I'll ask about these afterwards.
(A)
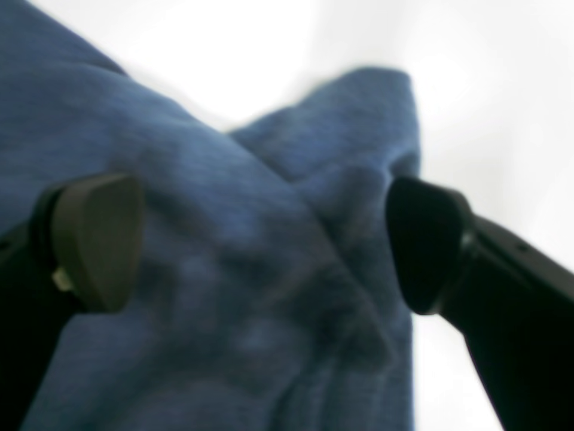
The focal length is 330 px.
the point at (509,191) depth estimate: 16.7 centimetres
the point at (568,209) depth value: 16.7 centimetres
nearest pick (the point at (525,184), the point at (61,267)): the point at (61,267)
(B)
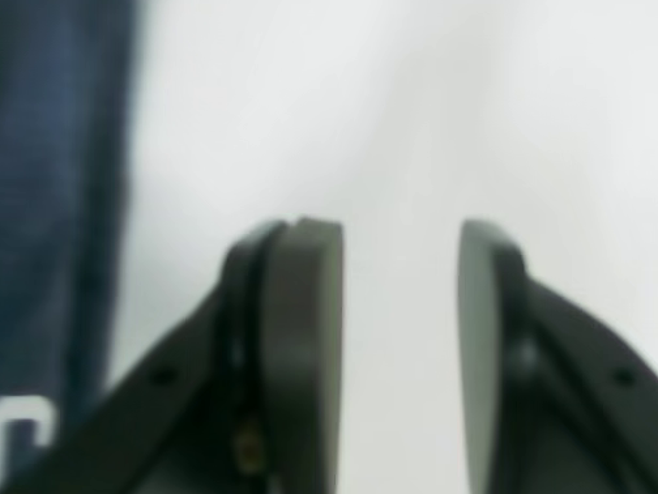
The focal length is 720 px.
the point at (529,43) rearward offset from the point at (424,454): 3.8 centimetres
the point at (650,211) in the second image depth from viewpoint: 24.4 centimetres
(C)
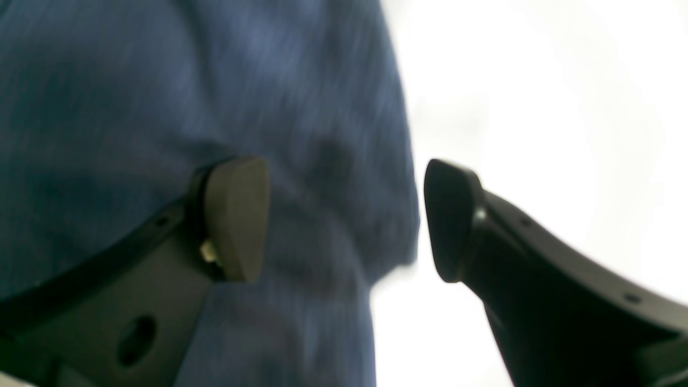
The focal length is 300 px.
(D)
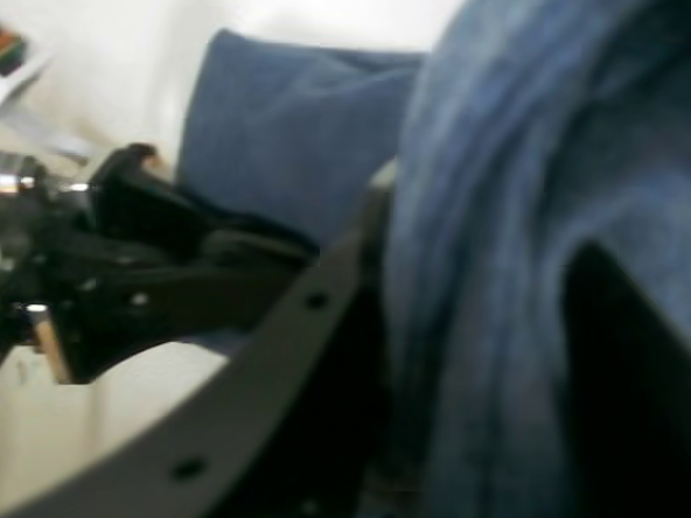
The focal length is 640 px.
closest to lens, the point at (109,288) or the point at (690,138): the point at (690,138)
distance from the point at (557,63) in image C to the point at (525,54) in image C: 2.5 centimetres
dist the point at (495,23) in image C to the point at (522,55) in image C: 2.8 centimetres
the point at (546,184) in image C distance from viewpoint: 20.9 centimetres
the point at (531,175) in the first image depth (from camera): 16.8 centimetres
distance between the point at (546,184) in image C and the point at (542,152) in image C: 2.3 centimetres
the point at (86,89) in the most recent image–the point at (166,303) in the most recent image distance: 19.1 centimetres
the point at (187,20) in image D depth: 32.5 centimetres
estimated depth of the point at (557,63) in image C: 20.2 centimetres
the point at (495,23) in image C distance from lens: 19.5 centimetres
